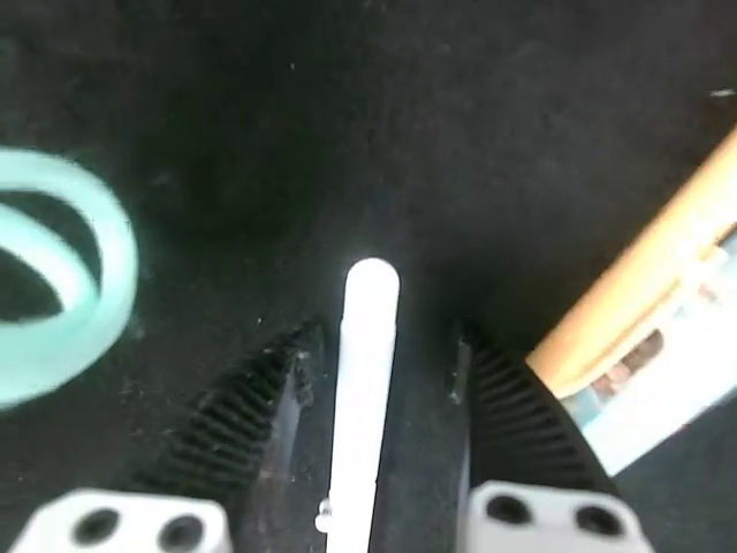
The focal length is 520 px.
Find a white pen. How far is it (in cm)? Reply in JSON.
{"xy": [365, 346], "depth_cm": 12.5}
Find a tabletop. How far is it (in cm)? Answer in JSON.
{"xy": [517, 115], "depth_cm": 10.0}
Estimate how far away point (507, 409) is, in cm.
9.9
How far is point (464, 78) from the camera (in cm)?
9.5
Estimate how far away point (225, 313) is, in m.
0.126
